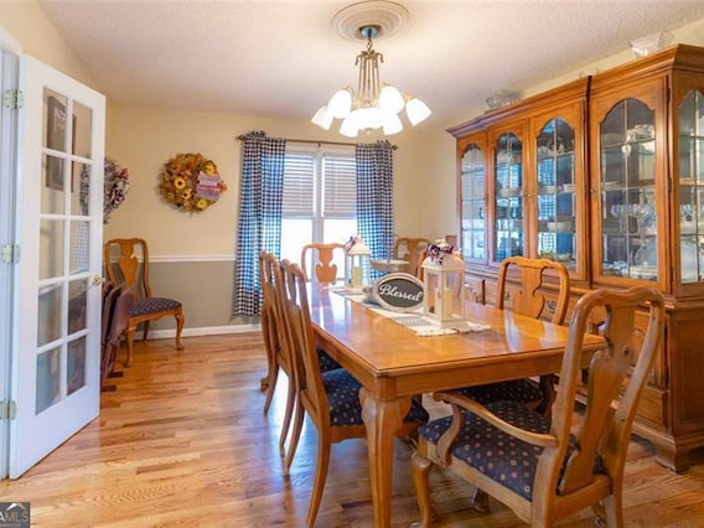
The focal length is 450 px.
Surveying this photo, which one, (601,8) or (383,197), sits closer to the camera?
(601,8)

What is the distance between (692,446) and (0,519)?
2.86 m

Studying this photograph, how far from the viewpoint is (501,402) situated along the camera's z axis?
187cm

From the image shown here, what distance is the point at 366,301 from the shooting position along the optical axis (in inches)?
98.8

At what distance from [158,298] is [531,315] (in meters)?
3.54

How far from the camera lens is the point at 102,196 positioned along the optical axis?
8.87 feet

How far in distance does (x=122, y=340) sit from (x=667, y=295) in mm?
4335

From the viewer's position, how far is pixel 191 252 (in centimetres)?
471

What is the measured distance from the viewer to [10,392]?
2.09 metres

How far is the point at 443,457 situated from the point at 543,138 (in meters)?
2.34

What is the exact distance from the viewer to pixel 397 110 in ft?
7.82

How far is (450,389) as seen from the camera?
4.81 feet

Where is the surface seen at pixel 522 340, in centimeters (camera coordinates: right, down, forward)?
(65, 29, 170)

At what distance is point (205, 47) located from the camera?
9.57 feet

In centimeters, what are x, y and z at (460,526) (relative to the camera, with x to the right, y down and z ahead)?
(43, 103, 176)

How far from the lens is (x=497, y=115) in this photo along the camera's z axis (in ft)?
11.0

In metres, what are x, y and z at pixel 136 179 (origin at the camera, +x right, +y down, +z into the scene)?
(-2.17, -0.86, 4.50)

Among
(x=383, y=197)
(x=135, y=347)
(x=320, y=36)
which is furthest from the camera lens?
(x=383, y=197)

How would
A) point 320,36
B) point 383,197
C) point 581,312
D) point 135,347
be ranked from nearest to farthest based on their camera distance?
point 581,312
point 320,36
point 135,347
point 383,197

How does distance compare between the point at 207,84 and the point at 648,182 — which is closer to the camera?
the point at 648,182

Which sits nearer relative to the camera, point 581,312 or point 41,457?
point 581,312

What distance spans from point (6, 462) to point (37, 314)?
694 millimetres

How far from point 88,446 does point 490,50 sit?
338 centimetres
